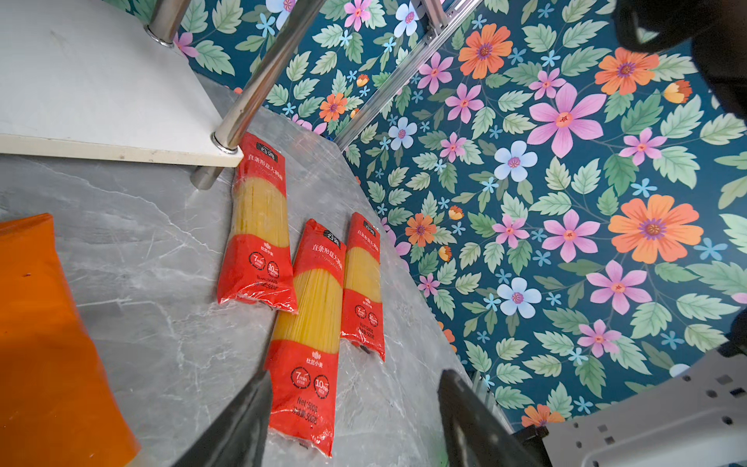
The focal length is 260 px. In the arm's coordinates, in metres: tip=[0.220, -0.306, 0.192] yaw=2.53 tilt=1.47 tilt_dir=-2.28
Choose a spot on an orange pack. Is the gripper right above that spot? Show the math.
Orange pack: pixel (63, 425)
Going straight down, the gripper lands: below the picture
Error right in the picture ≈ -0.068 m
Error up in the picture ≈ 0.008 m
Picture right, in the arm's axes = (cos(yaw), sin(yaw)) = (cos(2.53), sin(2.53)) = (-0.819, 0.574)
Picture up, in the arm's axes = (-sin(yaw), cos(yaw)) = (-0.574, -0.819)
Move = error right × picture right + error up × picture up = -0.068 × (-0.819, 0.574) + 0.008 × (-0.574, -0.819) = (0.051, -0.046) m
Target = tip + move = (0.220, -0.306) + (0.051, -0.046) = (0.271, -0.352) m
Distance to move = √(0.051² + (-0.046)²) = 0.069 m
Lined up (within 0.02 m)? 0.069 ≥ 0.02, so no
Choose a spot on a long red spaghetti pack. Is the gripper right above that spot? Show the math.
Long red spaghetti pack: pixel (258, 269)
Going straight down, the gripper lands: below the picture
Error right in the picture ≈ -0.009 m
Error up in the picture ≈ 0.168 m
Picture right, in the arm's axes = (cos(yaw), sin(yaw)) = (cos(2.53), sin(2.53)) = (-0.819, 0.574)
Picture up, in the arm's axes = (-sin(yaw), cos(yaw)) = (-0.574, -0.819)
Move = error right × picture right + error up × picture up = -0.009 × (-0.819, 0.574) + 0.168 × (-0.574, -0.819) = (-0.089, -0.143) m
Target = tip + move = (0.220, -0.306) + (-0.089, -0.143) = (0.131, -0.449) m
Distance to move = √((-0.089)² + (-0.143)²) = 0.168 m
Lined up (within 0.02 m)? 0.168 ≥ 0.02, so no
